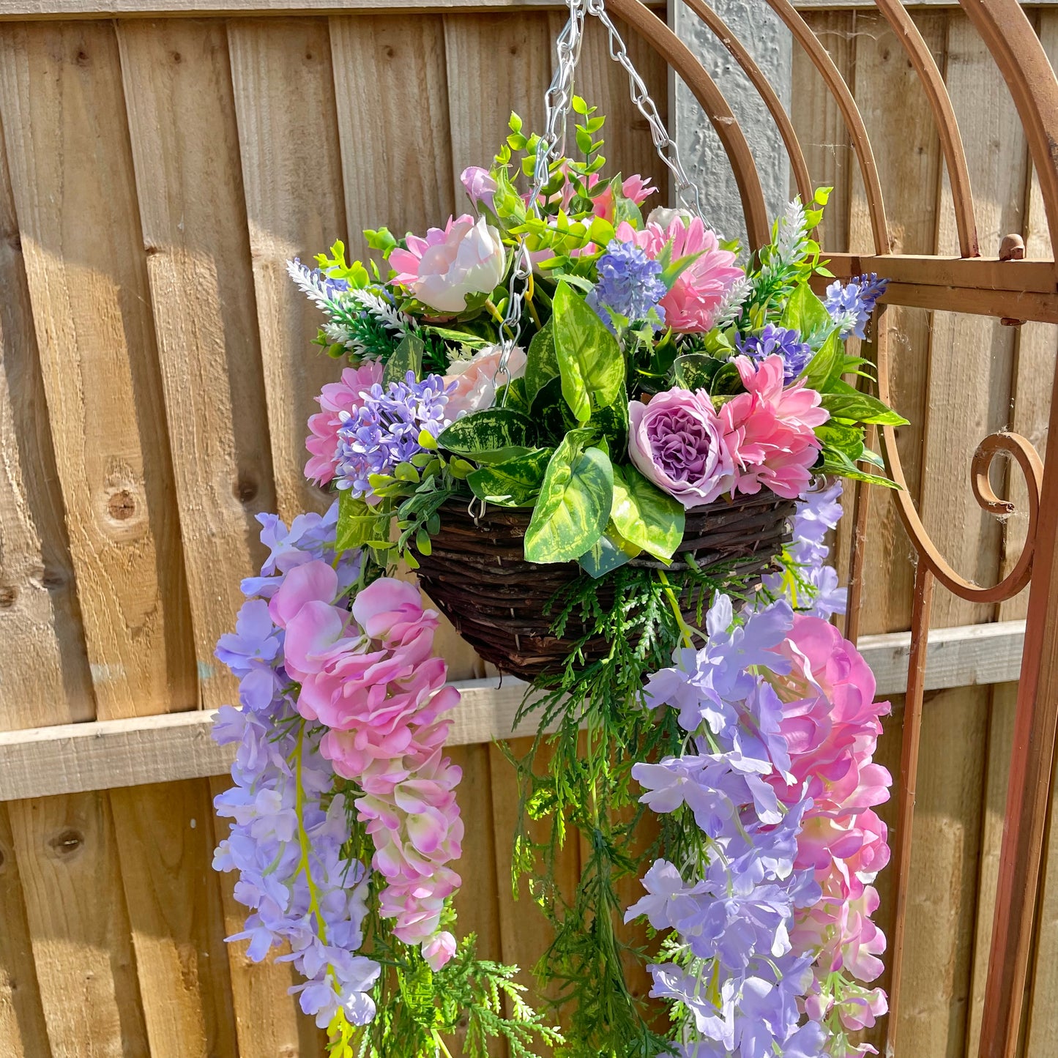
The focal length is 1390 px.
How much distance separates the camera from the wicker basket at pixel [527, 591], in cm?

105.0

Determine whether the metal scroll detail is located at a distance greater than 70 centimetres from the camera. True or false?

true

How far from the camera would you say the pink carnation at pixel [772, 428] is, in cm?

102.2

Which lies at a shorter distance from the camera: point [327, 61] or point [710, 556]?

point [710, 556]

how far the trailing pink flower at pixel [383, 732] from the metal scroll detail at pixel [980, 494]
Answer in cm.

56.6

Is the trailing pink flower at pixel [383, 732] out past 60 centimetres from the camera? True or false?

true

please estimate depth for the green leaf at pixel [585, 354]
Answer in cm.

102.0

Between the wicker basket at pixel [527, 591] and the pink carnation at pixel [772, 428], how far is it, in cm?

21.9

